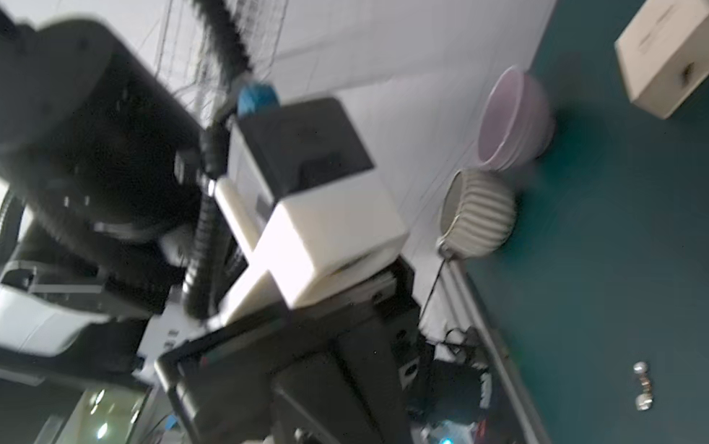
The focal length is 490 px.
1. How far apart are pixel column 75, row 90 and the ribbed cup located at column 479, row 215 in real space, point to point? Reply in plain English.
Somewhere around 43.1 cm.
2. does the ribbed cup located at column 479, row 215 exceed 20 cm in distance from the camera
Yep
3. Need to know the nearer one: pixel column 50, row 417 or pixel column 75, row 90. Reply in plain English.
Pixel column 75, row 90 is the nearer one.
4. Quick one: depth of pixel column 572, row 3? Reply in plain English.
Around 58.4 cm.
